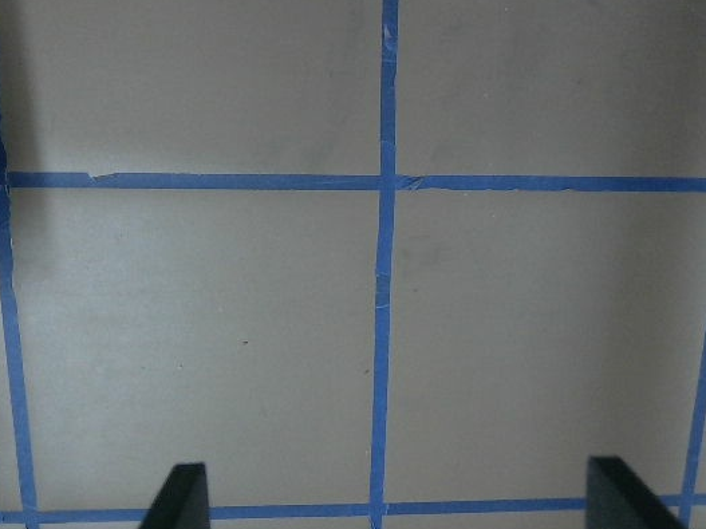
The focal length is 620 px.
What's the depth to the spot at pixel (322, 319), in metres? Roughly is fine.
It's about 0.44 m away.

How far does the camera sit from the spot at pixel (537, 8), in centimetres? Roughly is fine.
It's 40 cm away.

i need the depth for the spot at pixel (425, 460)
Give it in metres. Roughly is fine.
The spot at pixel (425, 460) sits about 0.48 m away.

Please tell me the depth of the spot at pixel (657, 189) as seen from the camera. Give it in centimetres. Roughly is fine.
Depth: 44 cm.

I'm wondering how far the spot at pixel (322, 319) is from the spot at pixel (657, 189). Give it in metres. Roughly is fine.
The distance is about 0.26 m.

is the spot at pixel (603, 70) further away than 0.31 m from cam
yes

